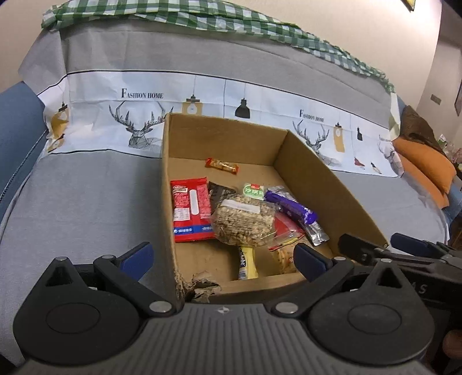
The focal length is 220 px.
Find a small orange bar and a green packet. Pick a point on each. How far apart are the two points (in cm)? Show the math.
Small orange bar: at (222, 166), depth ≈ 45.6 cm
Green packet: at (254, 191), depth ≈ 38.3 cm
Gap in the image plane ≈ 7.9 cm
Depth gap = 45.6 - 38.3 = 7.3 cm
Straight-line distance = sqrt(gap in the image plane^2 + depth gap^2) = sqrt(7.9^2 + 7.3^2) = 10.8 cm
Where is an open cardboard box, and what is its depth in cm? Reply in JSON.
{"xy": [326, 176], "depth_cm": 36.8}
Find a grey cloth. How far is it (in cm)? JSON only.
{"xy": [87, 196], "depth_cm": 33.8}
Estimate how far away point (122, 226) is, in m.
0.319
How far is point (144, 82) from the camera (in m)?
0.537
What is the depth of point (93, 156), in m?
0.418
